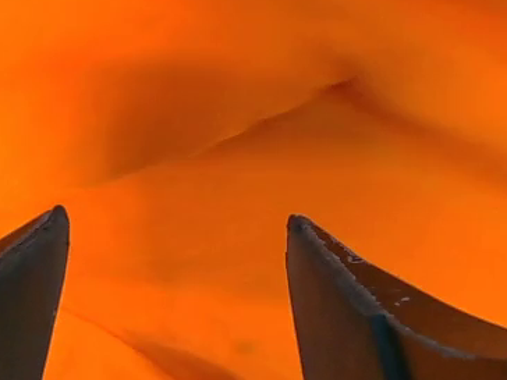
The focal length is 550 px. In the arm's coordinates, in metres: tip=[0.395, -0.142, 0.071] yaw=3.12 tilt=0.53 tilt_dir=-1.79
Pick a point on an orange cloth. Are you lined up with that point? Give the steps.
Orange cloth: at (188, 32)
Spot straight below the gripper: (165, 156)
Error right in the image ≈ 0.008 m
Error up in the image ≈ 0.045 m
Image right, in the arm's axes = (cos(yaw), sin(yaw)) = (cos(3.12), sin(3.12)) = (-1.000, 0.022)
Image up, in the arm's axes = (-sin(yaw), cos(yaw)) = (-0.022, -1.000)
Move = error right × image right + error up × image up = 0.008 × (-1.000, 0.022) + 0.045 × (-0.022, -1.000) = (-0.009, -0.045) m
New position = tip + move = (0.395, -0.142) + (-0.009, -0.045) = (0.386, -0.187) m
Distance to move = √((-0.009)² + (-0.045)²) = 0.046 m
Lined up (within 0.02 m)? 0.046 ≥ 0.02, so no
